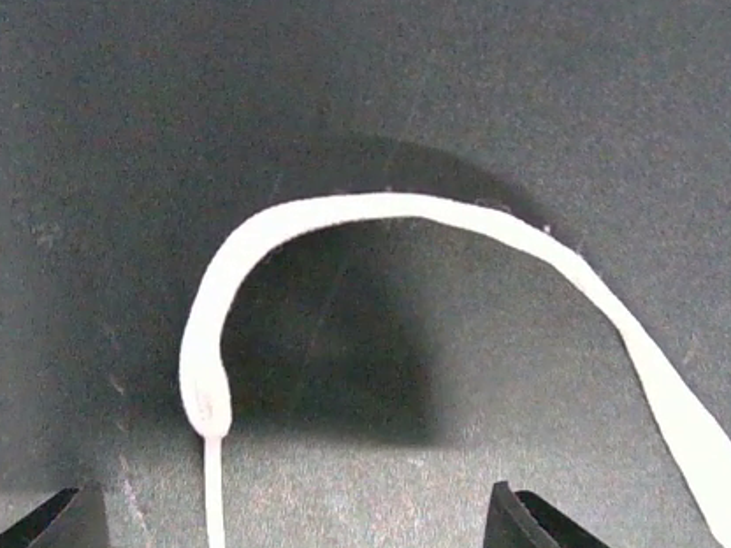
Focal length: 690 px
Depth to point 408,466, please. Reply in plain English. -> Point 408,466 lies at roughly 11.1 cm from the camera.
What's the depth of point 419,111 in this frame? Reply in plain English. -> Point 419,111 lies at roughly 9.8 cm from the camera.
From where this photo was taken, how far away is point 450,461? Reply in plain English. -> Point 450,461 is at a depth of 11.2 cm.
Calculate the distance from point 694,376 to point 717,155. Reply in plain English. -> As the crow flies, point 694,376 to point 717,155 is 3.5 cm.
Less than 15 cm between the lens and point 717,155? -> yes
Quick one: depth of point 14,267? Reply in plain English. -> The distance between the lens and point 14,267 is 9.2 cm.
